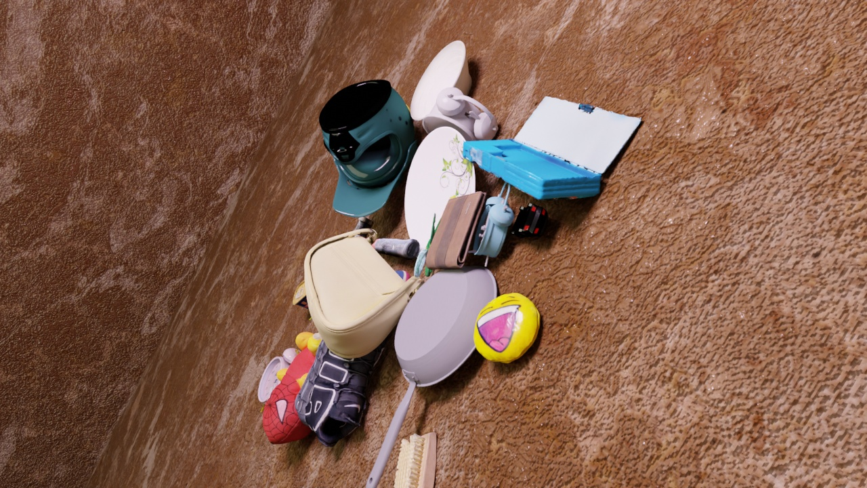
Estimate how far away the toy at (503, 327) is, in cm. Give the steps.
Edge pixels: (507, 293), (507, 363)
True size across the view ≈ 8.9 cm
Size in pixels = 363 - 293 = 70 px
Focal length ≈ 620 px
Distance from the camera = focal length × true size / size in pixels = 620 × 8.9 / 70 = 78.8 cm
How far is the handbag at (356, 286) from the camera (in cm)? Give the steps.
Edge pixels: (311, 247), (391, 330)
True size across the view ≈ 19.3 cm
Size in pixels = √((391 - 311)² + (330 - 247)²) = 115 px
Distance from the camera = focal length × true size / size in pixels = 620 × 19.3 / 115 = 104.1 cm
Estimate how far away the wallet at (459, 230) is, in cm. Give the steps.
Edge pixels: (468, 194), (441, 269)
True size across the view ≈ 11.9 cm
Size in pixels = √((468 - 441)² + (269 - 194)²) = 80 px
Distance from the camera = focal length × true size / size in pixels = 620 × 11.9 / 80 = 92.2 cm
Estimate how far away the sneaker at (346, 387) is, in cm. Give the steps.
Edge pixels: (384, 340), (324, 444)
True size across the view ≈ 20.2 cm
Size in pixels = √((384 - 324)² + (444 - 340)²) = 120 px
Distance from the camera = focal length × true size / size in pixels = 620 × 20.2 / 120 = 104.4 cm
